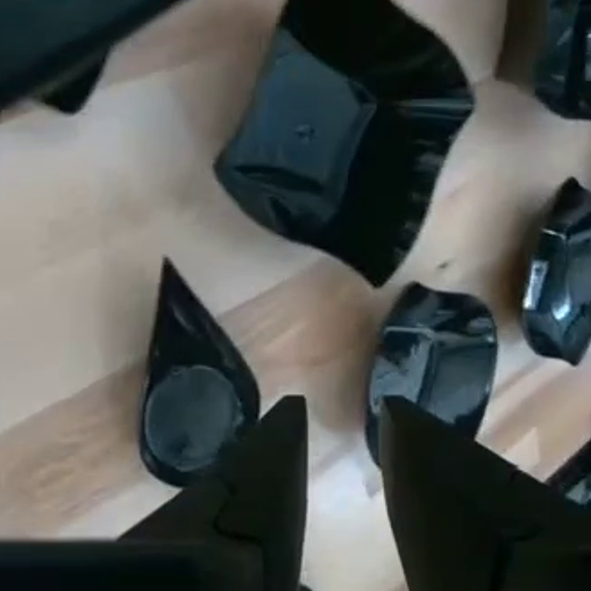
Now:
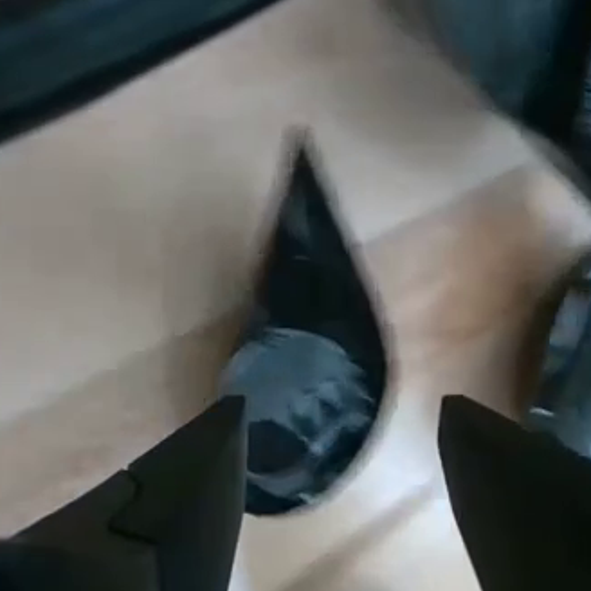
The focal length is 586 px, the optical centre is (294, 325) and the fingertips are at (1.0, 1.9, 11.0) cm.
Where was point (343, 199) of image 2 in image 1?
[209, 288]
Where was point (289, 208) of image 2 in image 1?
[170, 298]
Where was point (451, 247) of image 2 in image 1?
[299, 303]
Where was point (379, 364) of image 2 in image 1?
[245, 384]
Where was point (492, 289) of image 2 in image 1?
[335, 328]
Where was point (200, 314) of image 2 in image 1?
[123, 361]
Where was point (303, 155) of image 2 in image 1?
[170, 273]
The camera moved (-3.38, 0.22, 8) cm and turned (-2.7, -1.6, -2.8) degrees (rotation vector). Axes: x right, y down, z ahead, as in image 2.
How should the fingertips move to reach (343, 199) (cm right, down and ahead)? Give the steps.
Match in image 1: (209, 288)
Lens distortion: small
Corrected for the turn = (209, 288) rotated by (2.7, 1.6, 2.8) degrees = (228, 257)
Shift in x = 228 - 343 = -115 px
Pixels from centre = 228 - 294 = -66 px
Depth = (focal length × move right - pixels from centre × move ahead) / shift = (586 × (-3.38) - (-66) × 8) / (-115) = (-1980.68 - (-528)) / (-115) = -1452.68 / (-115) = 12.6 cm
Right of the camera = (x - centre x) × depth / focal length = (343 - 294) × 12.6 / 586 = 1.1 cm
Down from the camera = (y - centre y) × depth / focal length = (199 - 325) × 12.6 / 586 = -2.7 cm
From the fingertips = (right, down, depth) - fingertips = (1.1, -2.7, 12.6) - (1.0, 1.9, 11.0) = (0.1, -4.6, 1.6) cm
If I closed now, would that point be between the fingertips? no
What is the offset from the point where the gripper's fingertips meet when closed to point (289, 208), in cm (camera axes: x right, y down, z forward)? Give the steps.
Match in image 1: (170, 298)
Lens distortion: small
Corrected for the turn = (170, 298) rotated by (2.7, 1.6, 2.8) degrees = (189, 265)
Shift in x = 189 - 289 = -100 px
Pixels from centre = 189 - 294 = -105 px
Depth = (focal length × move right - pixels from centre × move ahead) / shift = (586 × (-3.38) - (-105) × 8) / (-100) = (-1980.68 - (-840)) / (-100) = -1140.68 / (-100) = 11.4 cm
Right of the camera = (x - centre x) × depth / focal length = (289 - 294) × 11.4 / 586 = -0.1 cm
Down from the camera = (y - centre y) × depth / focal length = (208 - 325) × 11.4 / 586 = -2.3 cm
From the fingertips = (right, down, depth) - fingertips = (-0.1, -2.3, 11.4) - (1.0, 1.9, 11.0) = (-1.1, -4.2, 0.4) cm
If I closed now, would that point be between the fingertips? no
